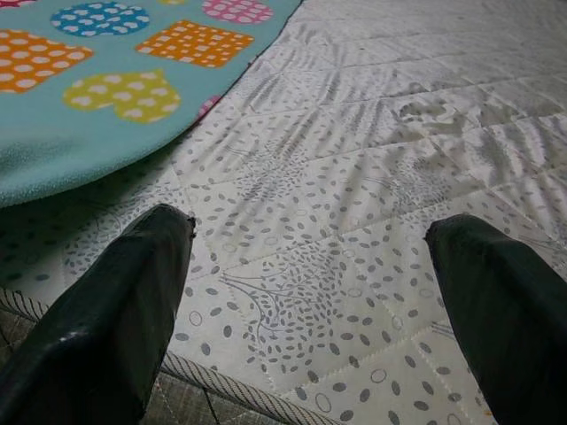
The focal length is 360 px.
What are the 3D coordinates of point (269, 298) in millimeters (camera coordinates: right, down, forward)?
(-10, 65, 261)

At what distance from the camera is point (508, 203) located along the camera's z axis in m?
0.372

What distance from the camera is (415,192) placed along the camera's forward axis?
364 mm

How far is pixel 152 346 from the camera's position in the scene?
74 mm

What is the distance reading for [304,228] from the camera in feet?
1.021

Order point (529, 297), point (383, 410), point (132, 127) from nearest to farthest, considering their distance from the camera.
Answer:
point (529, 297) < point (383, 410) < point (132, 127)

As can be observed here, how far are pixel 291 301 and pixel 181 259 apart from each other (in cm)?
18.1

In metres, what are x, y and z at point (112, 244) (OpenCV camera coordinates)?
(-0.034, 0.007, 0.073)

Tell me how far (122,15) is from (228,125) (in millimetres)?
339

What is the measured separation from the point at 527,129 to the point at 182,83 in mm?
461

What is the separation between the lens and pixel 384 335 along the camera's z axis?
25.3 cm

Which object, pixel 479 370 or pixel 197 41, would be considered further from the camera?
pixel 197 41

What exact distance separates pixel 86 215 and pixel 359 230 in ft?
0.748

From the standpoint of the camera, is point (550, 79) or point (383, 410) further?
point (550, 79)

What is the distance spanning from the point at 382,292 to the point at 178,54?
429mm

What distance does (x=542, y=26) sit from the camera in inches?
33.29

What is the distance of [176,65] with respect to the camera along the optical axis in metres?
0.484

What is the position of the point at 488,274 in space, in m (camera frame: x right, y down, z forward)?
(0.041, 0.013, 0.073)

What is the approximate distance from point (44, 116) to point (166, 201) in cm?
18.1

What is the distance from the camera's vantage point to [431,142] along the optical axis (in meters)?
0.432

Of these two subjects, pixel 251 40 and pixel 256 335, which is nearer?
pixel 256 335

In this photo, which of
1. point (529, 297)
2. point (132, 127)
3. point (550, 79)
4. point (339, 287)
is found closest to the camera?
point (529, 297)

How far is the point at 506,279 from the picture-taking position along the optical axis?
68 millimetres
